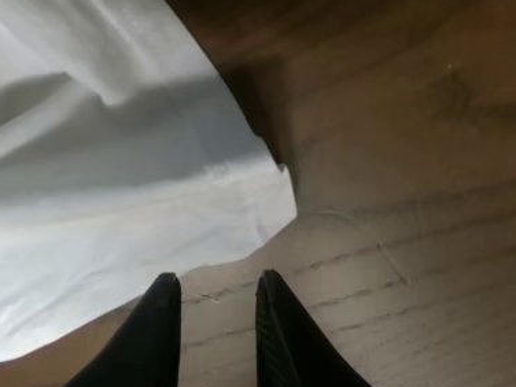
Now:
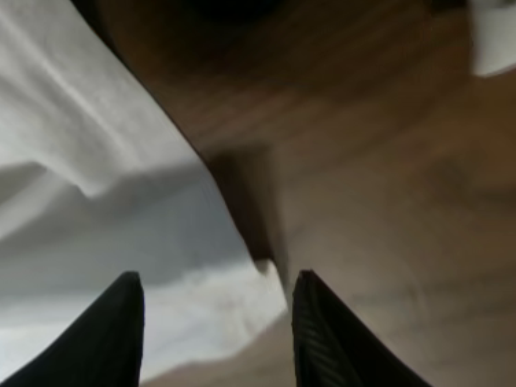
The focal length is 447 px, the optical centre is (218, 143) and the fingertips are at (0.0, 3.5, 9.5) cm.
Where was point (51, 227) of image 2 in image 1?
[73, 134]
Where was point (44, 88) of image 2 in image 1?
out of view
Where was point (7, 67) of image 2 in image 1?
out of view
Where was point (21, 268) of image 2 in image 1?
[47, 169]
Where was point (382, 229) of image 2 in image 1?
[387, 144]
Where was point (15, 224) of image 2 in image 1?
[40, 129]
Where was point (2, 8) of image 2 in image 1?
out of view
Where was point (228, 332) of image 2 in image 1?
[240, 238]
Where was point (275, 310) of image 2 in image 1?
[287, 217]
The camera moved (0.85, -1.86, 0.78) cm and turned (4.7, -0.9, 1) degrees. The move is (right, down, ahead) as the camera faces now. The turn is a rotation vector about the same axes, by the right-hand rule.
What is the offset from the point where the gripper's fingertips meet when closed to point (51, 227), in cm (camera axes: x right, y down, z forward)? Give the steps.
Match in image 1: (73, 134)
Lens distortion: small
With the camera's turn undone = (73, 134) rotated by (-4.7, 0.9, -1) degrees = (81, 173)
Parallax in y = 173 - 227 = -54 px
Pixels from centre = 173 - 143 = 30 px
Depth = (focal length * move down - pixels from centre * move ahead) / parallax = (447 * (-1.86) - 30 * 0.78) / (-54) = (-831.42 - 23.4) / (-54) = -854.82 / (-54) = 15.8 cm
Right of the camera = (x - centre x) * depth / focal length = (51 - 218) * 15.8 / 447 = -5.9 cm
Down from the camera = (y - centre y) * depth / focal length = (227 - 143) * 15.8 / 447 = 3.0 cm
Offset = (right, down, depth) - fingertips = (-5.9, 3.0, 15.8) - (0.0, 3.5, 9.5) = (-5.9, -0.5, 6.3) cm
Is that point where the fingertips would close? no
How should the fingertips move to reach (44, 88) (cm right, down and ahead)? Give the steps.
Match in image 1: out of view, so can't triangulate
Depth ~ 14.5 cm
Right of the camera = (x - centre x) * depth / focal length = (44 - 218) * 14.5 / 447 = -5.6 cm
Down from the camera = (y - centre y) * depth / focal length = (88 - 143) * 14.5 / 447 = -1.8 cm
Offset = (right, down, depth) - fingertips = (-5.6, -1.8, 14.5) - (0.0, 3.5, 9.5) = (-5.6, -5.3, 5.0) cm
Is that point where the fingertips would close? no
